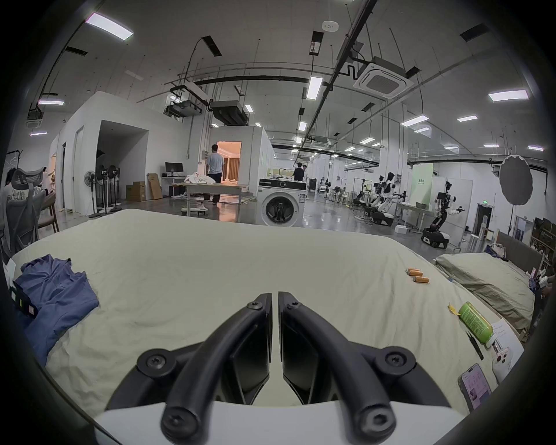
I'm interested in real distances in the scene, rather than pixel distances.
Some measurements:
What's the spatial distance between the spot at (148, 218) and the spot at (203, 215)? 255 centimetres
What's the spatial distance between the spot at (374, 225) and the spot at (352, 110)? 639 centimetres
What's the spatial distance between the spot at (327, 170) and the spot at (239, 160)? 422 centimetres
Is the camera more than 190 centimetres away from the spot at (374, 225)? Return a boolean. true
Compared with the spot at (203, 215), is the spot at (352, 110) farther from the camera? Return a boolean. true
Tell me the distance between the camera and the spot at (148, 218). 82 centimetres
In this picture, how far from the camera is the spot at (327, 170)? 755 centimetres
